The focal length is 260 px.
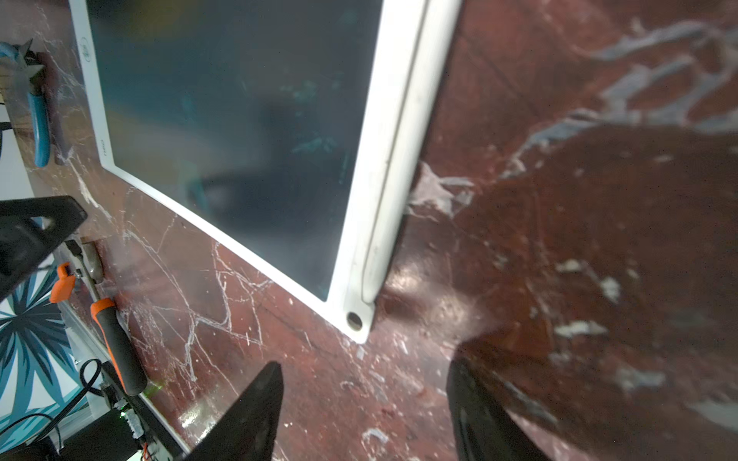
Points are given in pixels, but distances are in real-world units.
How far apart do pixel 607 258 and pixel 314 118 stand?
97 millimetres

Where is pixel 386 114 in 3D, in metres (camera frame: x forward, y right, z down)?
(0.082, 0.007, -0.033)

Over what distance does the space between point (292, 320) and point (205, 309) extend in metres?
0.091

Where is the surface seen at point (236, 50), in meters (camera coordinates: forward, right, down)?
(0.107, -0.053, -0.068)

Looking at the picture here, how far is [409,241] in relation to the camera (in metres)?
0.094

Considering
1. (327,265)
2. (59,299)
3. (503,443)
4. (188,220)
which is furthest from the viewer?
(59,299)

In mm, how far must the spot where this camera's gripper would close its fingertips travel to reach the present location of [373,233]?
49

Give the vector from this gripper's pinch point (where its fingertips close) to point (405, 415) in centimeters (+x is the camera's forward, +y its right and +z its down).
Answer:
(2.0, 1.8, 2.8)

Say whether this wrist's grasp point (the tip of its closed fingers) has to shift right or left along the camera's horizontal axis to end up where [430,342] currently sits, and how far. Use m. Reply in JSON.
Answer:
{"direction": "right", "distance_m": 0.025}

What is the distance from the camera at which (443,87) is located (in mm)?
77

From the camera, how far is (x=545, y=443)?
8.7cm

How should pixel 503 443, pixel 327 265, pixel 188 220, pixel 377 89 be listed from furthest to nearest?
pixel 188 220
pixel 327 265
pixel 377 89
pixel 503 443

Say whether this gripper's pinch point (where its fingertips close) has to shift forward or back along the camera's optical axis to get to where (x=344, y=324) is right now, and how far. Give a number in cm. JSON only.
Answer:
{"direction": "forward", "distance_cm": 2.0}

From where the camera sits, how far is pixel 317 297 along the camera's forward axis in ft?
0.393

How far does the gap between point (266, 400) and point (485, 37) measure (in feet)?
0.379

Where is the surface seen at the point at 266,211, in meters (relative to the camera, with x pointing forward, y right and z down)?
(0.123, -0.046, -0.007)

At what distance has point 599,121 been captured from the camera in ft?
0.202

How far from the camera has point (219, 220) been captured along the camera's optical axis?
0.481ft

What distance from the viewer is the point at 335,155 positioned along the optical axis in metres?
0.096

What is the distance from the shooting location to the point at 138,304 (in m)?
0.261

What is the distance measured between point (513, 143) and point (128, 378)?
42.1 centimetres

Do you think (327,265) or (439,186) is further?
(327,265)

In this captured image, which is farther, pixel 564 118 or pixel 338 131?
pixel 338 131

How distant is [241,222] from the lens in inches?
5.37

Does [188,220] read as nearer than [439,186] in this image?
No

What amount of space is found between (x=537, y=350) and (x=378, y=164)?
0.246 ft

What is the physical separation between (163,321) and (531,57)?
310 millimetres
